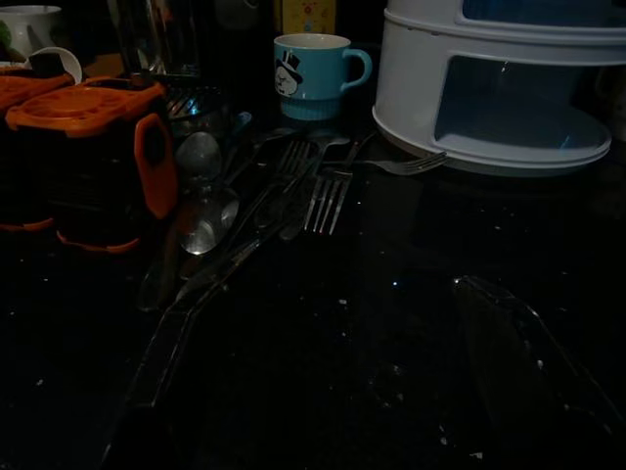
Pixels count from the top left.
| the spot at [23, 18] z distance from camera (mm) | 516 |
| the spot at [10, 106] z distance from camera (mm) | 234 |
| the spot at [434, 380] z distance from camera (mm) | 190 |
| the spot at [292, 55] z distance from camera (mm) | 413 |
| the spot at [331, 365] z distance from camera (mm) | 197 |
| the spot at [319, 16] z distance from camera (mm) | 464 |
